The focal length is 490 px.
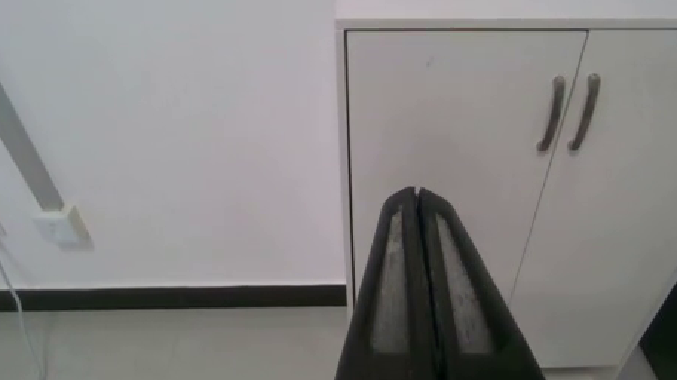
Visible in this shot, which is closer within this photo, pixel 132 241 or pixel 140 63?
pixel 140 63

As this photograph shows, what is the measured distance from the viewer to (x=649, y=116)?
1.802 ft

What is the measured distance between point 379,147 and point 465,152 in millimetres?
106

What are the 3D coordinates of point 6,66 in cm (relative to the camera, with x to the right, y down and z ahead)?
(-53.9, -20.0, 84.6)

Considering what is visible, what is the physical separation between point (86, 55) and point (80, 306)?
668 millimetres

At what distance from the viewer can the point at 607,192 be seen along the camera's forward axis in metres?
0.62

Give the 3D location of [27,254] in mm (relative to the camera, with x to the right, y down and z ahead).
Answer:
(-691, 146, 1122)

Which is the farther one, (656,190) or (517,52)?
(656,190)

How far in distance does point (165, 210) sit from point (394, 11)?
710 millimetres

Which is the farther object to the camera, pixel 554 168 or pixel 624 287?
pixel 624 287

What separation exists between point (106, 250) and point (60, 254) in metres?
0.11

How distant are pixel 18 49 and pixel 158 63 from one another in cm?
21.6

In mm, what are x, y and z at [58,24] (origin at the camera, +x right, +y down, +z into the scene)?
(-431, -255, 801)

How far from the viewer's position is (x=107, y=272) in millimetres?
1149

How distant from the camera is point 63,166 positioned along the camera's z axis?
0.97 m

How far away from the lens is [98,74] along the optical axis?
2.787 ft

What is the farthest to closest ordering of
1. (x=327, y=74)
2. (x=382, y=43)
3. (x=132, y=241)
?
(x=132, y=241) → (x=327, y=74) → (x=382, y=43)

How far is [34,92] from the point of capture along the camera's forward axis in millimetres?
873

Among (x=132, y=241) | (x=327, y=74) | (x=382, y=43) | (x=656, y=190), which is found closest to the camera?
(x=382, y=43)

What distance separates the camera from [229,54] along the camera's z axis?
819 mm

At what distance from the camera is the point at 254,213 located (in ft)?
3.37

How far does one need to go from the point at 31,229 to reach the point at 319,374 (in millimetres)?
691

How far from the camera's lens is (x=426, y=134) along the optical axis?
1.848ft
